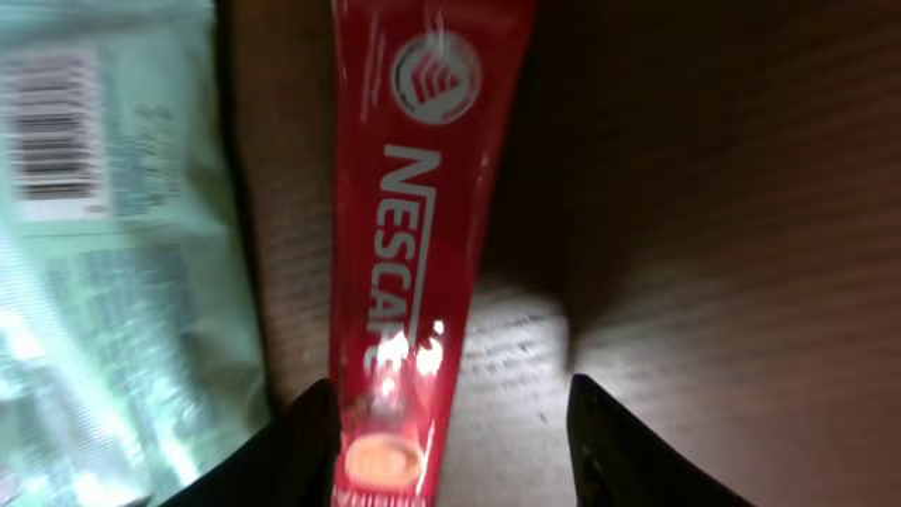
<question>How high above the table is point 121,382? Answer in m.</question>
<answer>0.024 metres</answer>
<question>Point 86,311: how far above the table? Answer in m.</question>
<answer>0.024 metres</answer>
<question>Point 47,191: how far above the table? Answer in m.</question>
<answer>0.023 metres</answer>
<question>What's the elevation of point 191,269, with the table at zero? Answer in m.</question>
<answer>0.016 metres</answer>
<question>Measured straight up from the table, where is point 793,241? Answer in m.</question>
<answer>0.000 metres</answer>
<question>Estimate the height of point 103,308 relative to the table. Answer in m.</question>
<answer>0.024 metres</answer>
